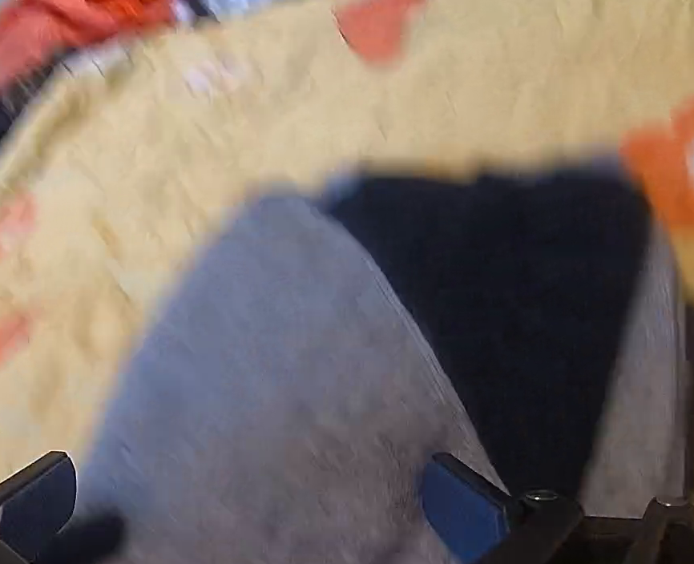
Looking at this photo, what's the depth of the spot at pixel (519, 149) in m? Return JSON. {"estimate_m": 0.290}
Which one is closer up, the spot at pixel (605, 460) or the spot at pixel (532, 36)? Return JSON. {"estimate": "spot at pixel (605, 460)"}
Depth estimate for the spot at pixel (488, 82), please. Answer in m. Return JSON. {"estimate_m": 0.343}
What's the 3D distance the spot at pixel (482, 47) to the spot at pixel (275, 204) in m? Return JSON. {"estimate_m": 0.195}
the depth at the spot at pixel (144, 231) in m? Return JSON. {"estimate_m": 0.379}
